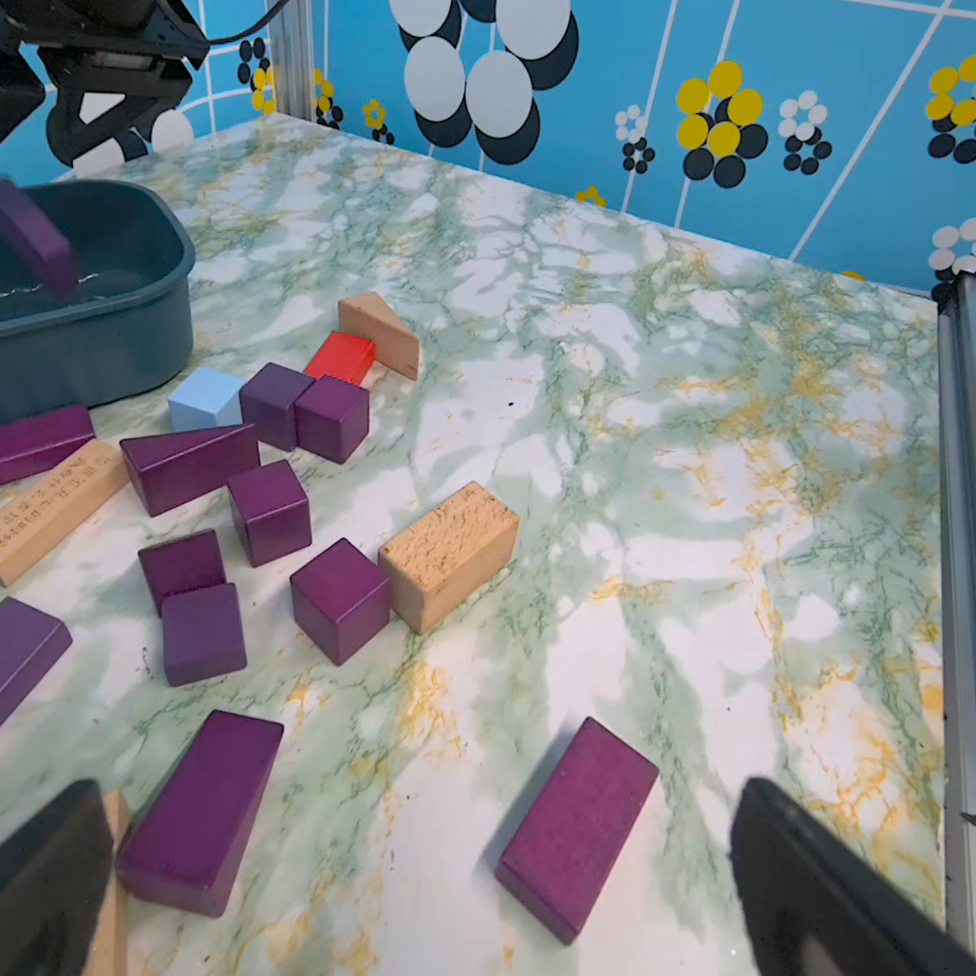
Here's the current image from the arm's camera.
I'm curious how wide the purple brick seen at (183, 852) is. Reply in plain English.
3.2 cm wide.
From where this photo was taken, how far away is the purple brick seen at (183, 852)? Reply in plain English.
The camera is 19.0 cm from the purple brick seen at (183, 852).
